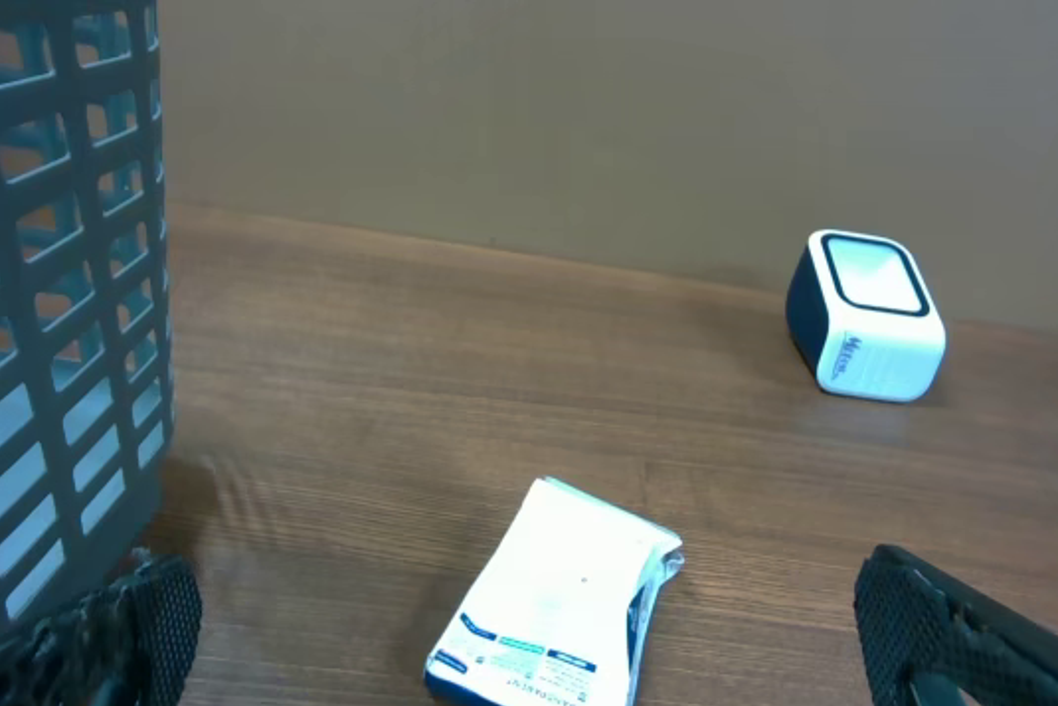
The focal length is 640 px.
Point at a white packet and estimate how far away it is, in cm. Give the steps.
Location: (540, 645)
Opposite edges: (476, 579), (641, 652)
Size in the image = √((641 - 476)² + (652 - 579)²) = 180 px
Actual size ≈ 7.3 cm
Depth = focal length × actual size / size in the image = 640 × 7.3 / 180 = 26.0 cm
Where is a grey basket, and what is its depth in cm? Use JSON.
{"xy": [36, 376], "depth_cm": 18.8}
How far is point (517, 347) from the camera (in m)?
0.48
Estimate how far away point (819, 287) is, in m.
0.48
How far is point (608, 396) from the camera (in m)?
0.44
